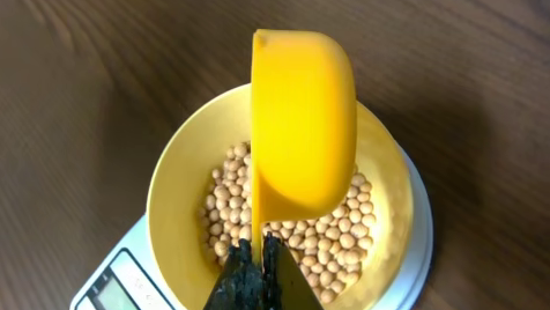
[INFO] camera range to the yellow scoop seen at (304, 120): 4.0 inches
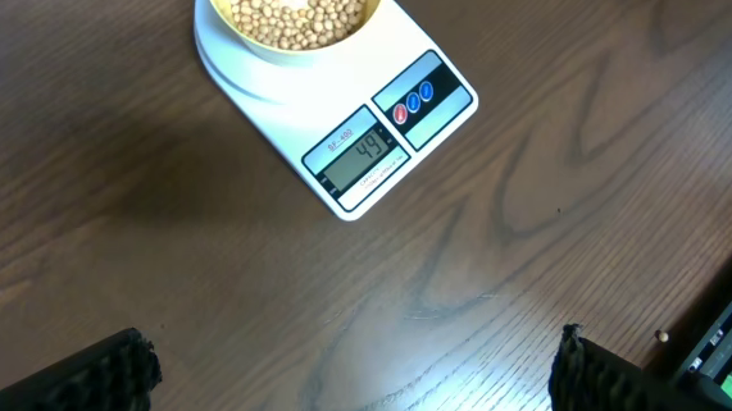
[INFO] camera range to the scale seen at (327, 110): 12.6 inches
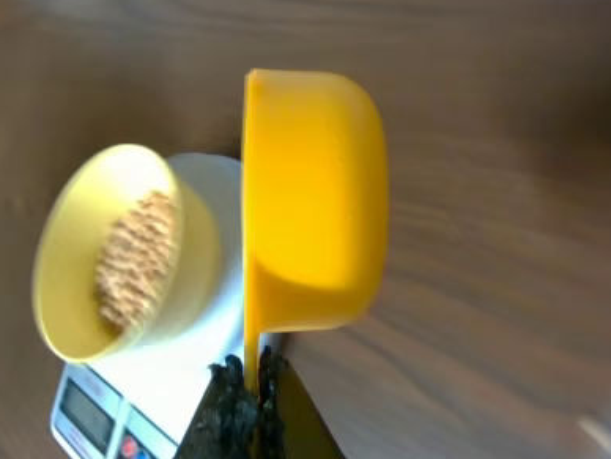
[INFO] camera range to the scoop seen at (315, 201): 4.0 inches
